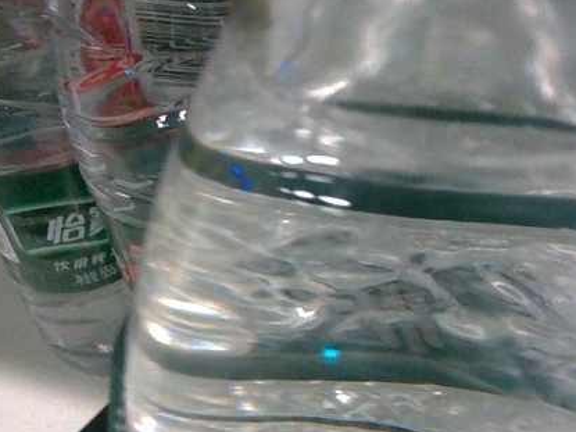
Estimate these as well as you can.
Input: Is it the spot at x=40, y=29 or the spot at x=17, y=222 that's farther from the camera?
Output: the spot at x=17, y=222
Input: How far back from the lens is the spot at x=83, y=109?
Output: roughly 5.5 in
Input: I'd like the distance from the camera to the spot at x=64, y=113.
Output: roughly 6.0 in
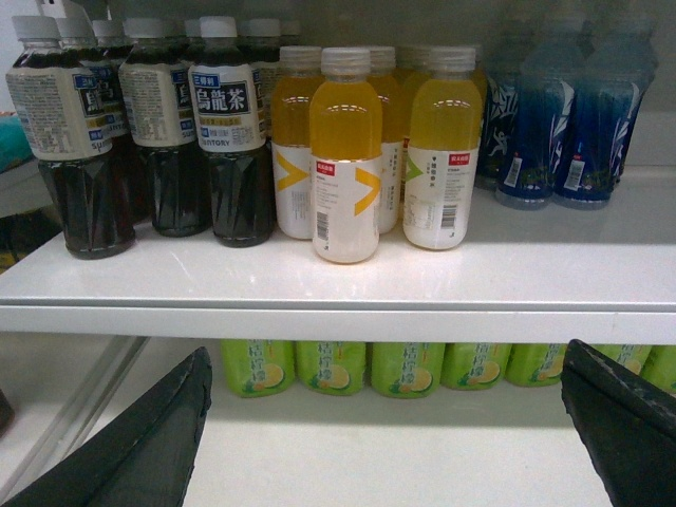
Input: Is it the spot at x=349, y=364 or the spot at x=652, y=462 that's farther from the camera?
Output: the spot at x=349, y=364
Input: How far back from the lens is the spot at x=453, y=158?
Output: roughly 14.8 in
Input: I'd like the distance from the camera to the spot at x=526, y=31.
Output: roughly 21.3 in
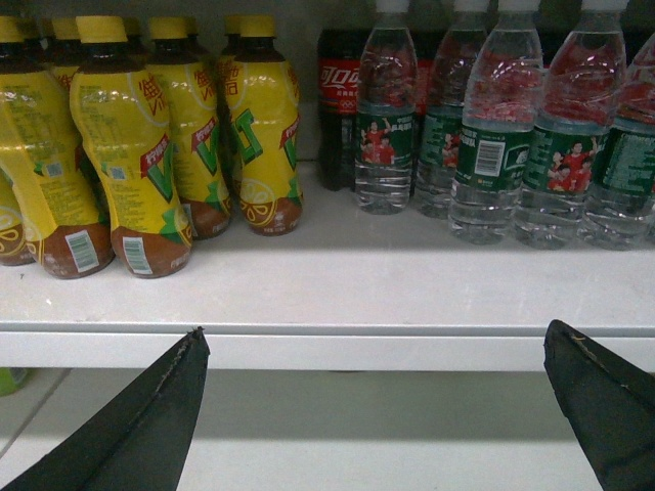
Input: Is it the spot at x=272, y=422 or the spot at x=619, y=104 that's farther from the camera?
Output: the spot at x=272, y=422
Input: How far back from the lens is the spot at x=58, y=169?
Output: roughly 12.8 in
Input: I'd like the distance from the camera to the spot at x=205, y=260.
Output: roughly 15.7 in
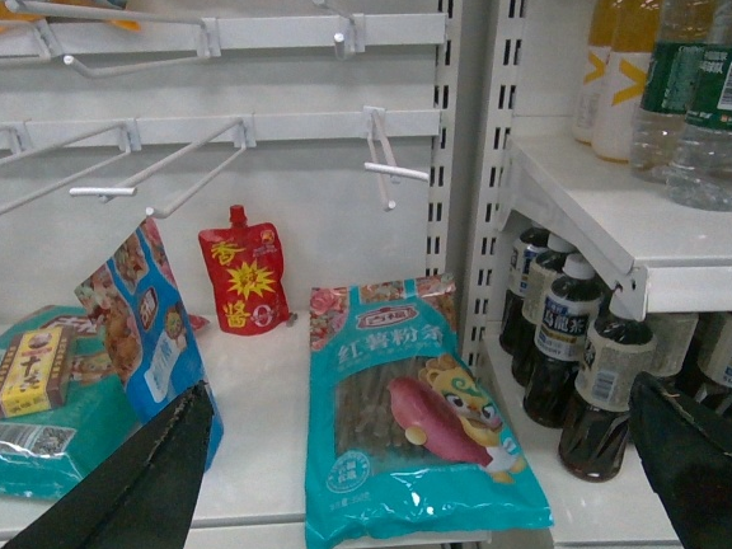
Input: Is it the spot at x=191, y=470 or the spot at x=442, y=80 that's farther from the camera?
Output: the spot at x=442, y=80
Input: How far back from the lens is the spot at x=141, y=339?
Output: roughly 16.1 in
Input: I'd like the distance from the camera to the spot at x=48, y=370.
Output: roughly 19.5 in
